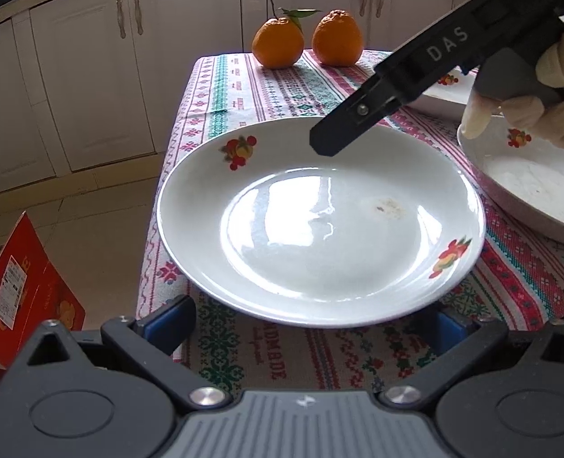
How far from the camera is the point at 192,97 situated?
38.3cm

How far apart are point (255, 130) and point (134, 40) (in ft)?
3.250

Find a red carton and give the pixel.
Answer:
[18, 290]

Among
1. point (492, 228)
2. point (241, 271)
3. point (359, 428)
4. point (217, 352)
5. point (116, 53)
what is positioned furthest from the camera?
point (116, 53)

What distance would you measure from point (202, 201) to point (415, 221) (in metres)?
0.129

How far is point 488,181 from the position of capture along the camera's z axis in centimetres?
18.8

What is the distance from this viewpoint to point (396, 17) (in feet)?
3.367

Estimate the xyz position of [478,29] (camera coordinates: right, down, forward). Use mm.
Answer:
(77, -79, 98)

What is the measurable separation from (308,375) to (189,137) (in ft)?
0.794

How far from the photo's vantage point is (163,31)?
0.915 metres

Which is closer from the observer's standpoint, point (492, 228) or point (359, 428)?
point (359, 428)

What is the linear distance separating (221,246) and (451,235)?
12.6 centimetres

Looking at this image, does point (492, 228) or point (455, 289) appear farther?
point (492, 228)

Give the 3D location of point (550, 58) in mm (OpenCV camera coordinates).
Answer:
(141, -91, 116)

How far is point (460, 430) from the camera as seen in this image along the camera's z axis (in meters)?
0.045

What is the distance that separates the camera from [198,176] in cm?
20.6

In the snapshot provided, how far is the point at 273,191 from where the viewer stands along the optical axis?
22.2 centimetres

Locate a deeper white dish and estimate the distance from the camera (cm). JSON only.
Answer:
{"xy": [551, 196], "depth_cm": 21.3}

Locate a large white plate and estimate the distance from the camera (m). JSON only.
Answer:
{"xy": [323, 228], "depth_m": 0.194}

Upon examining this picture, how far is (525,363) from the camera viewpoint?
2.39 inches

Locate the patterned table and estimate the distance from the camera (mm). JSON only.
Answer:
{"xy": [524, 277], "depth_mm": 161}
